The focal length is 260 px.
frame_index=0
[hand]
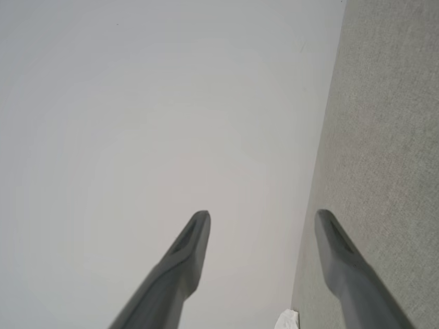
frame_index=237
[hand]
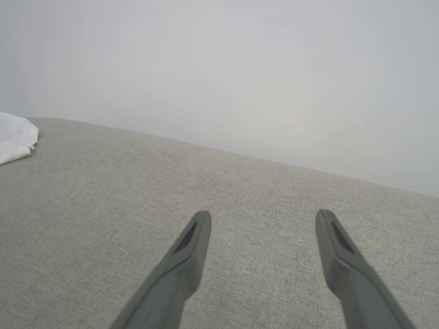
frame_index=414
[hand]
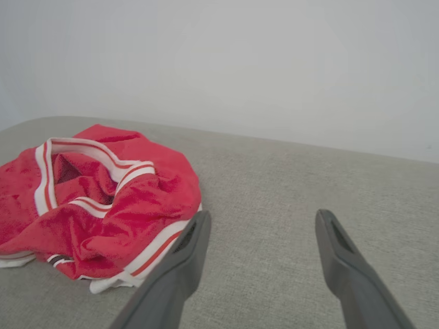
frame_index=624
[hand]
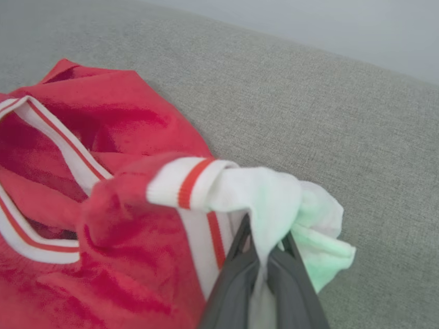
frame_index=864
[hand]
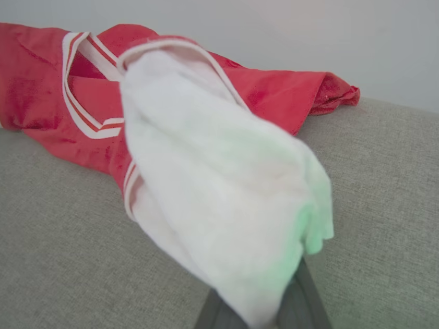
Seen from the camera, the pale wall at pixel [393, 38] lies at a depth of 311 mm.
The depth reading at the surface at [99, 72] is 261 mm.
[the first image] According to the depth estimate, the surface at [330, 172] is 326 mm from the camera.
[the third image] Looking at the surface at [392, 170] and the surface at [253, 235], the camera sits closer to the surface at [253, 235].
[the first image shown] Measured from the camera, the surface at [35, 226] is 661 mm away.
